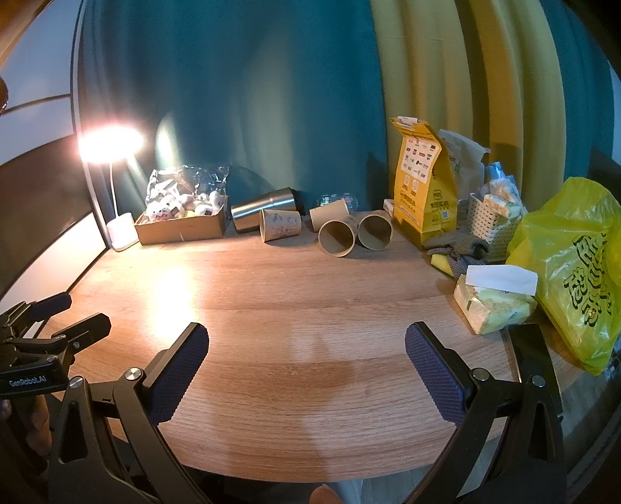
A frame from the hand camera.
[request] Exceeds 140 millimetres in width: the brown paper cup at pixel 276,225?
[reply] no
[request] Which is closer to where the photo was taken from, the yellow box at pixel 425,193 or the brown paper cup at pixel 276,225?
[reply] the yellow box
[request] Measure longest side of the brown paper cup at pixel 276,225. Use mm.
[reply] 90 millimetres
